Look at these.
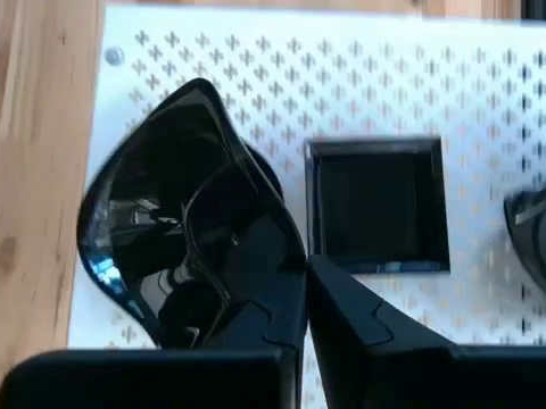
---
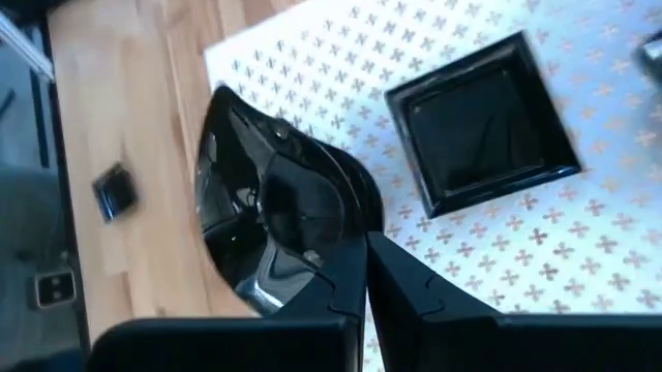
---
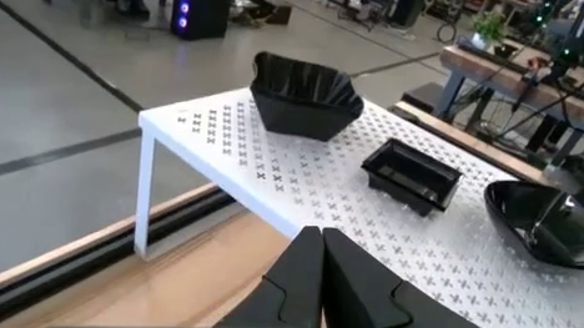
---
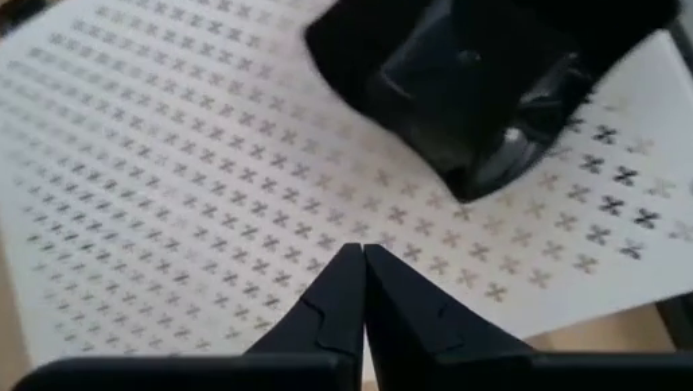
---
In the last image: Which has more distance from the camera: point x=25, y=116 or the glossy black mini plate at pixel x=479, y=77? point x=25, y=116
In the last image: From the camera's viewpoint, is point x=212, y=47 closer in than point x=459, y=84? no
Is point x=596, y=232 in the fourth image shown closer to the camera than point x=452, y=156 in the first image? yes
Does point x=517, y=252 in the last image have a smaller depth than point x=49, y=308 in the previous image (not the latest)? yes
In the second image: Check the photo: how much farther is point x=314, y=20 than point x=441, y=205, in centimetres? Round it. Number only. 4
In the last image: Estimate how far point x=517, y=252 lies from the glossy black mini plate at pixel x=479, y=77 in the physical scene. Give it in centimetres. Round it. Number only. 7
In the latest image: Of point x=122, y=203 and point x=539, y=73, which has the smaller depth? point x=539, y=73
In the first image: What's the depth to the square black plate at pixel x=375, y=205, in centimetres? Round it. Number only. 17
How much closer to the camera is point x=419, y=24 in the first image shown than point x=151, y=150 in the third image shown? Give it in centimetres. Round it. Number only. 11
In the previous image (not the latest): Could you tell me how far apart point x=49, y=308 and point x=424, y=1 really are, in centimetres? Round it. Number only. 569
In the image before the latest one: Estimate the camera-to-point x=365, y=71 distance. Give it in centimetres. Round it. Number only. 355
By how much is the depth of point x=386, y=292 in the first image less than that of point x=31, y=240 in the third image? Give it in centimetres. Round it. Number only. 116
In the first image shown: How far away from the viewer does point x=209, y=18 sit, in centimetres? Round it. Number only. 20
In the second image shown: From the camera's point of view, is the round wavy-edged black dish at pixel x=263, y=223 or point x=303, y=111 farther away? point x=303, y=111
